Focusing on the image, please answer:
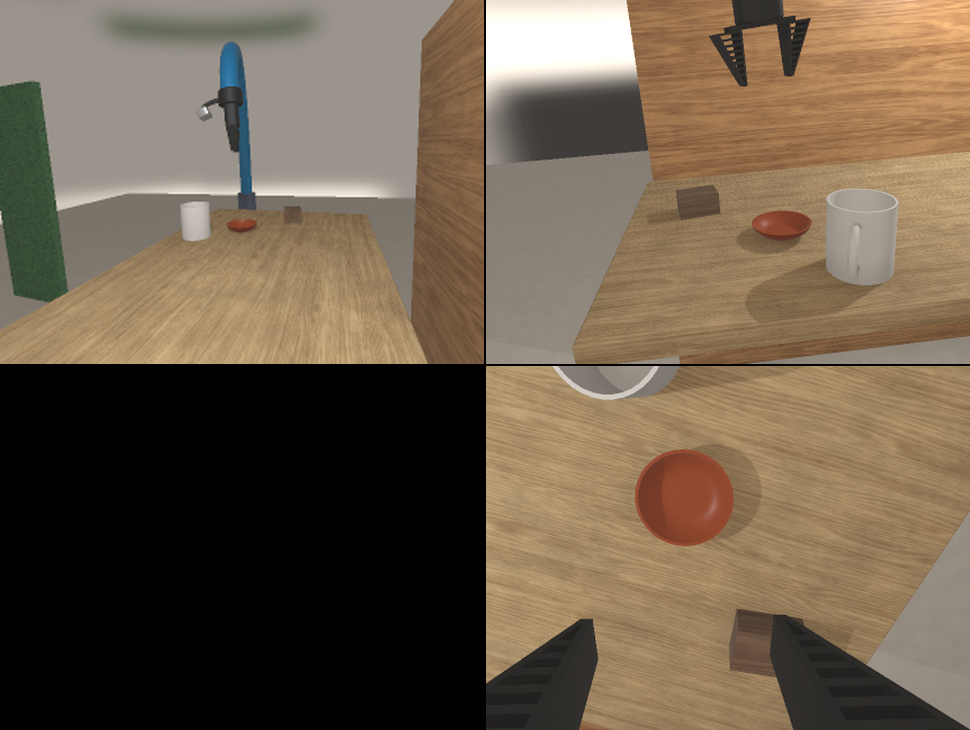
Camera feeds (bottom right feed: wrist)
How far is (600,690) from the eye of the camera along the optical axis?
17.60 inches

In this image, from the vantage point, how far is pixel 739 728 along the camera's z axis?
475 millimetres

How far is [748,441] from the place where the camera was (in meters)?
0.32

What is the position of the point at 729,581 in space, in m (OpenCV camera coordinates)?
(0.000, 0.036, 0.382)

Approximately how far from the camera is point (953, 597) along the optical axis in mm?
1279

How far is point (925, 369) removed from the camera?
0.31m

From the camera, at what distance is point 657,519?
1.116ft

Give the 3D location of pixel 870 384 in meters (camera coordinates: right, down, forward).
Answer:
(0.115, -0.134, 0.310)

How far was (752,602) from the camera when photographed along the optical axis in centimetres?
39.4

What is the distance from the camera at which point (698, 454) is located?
30.6cm

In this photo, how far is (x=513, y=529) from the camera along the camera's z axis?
13.84 inches

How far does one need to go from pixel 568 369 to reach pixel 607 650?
1.046ft

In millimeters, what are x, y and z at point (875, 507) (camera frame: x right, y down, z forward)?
(137, -37, 353)
